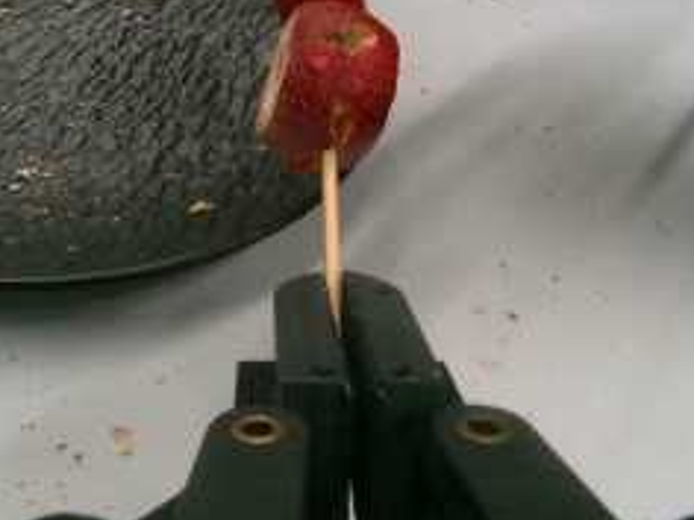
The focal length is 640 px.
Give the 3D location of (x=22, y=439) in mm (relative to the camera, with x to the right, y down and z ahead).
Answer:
(-76, 42, 139)

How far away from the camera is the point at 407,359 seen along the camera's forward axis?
81 millimetres

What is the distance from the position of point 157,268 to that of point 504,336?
10.0cm

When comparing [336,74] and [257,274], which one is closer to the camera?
[336,74]

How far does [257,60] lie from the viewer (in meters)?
0.240

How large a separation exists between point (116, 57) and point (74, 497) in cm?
16.3

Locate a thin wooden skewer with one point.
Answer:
[327, 218]

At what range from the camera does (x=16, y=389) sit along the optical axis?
0.483 ft

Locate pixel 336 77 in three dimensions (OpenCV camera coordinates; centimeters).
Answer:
(-0.2, -2.7, 9.5)

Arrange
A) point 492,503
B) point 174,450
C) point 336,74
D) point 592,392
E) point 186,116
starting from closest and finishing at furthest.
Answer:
point 492,503, point 336,74, point 174,450, point 592,392, point 186,116

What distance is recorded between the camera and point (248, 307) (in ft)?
0.588

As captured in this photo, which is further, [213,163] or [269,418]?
[213,163]

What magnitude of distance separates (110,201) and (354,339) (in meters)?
0.116

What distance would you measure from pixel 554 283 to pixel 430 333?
4.8cm

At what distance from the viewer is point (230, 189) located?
0.611 ft

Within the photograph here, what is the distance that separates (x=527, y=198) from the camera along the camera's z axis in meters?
0.235

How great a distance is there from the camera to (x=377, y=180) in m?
0.226

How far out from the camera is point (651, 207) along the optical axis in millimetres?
244
